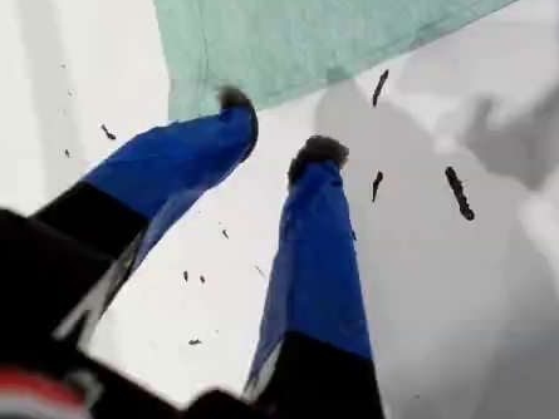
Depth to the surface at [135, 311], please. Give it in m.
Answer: around 0.262 metres
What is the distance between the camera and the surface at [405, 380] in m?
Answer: around 0.190 metres
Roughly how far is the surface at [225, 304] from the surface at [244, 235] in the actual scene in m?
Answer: around 0.029 metres
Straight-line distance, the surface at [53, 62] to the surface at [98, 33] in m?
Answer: around 0.033 metres
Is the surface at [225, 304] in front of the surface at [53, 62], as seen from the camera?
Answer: yes
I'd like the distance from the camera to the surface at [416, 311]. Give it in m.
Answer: around 0.185 metres
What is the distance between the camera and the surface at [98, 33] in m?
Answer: around 0.256 metres
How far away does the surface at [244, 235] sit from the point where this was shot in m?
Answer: around 0.221 metres
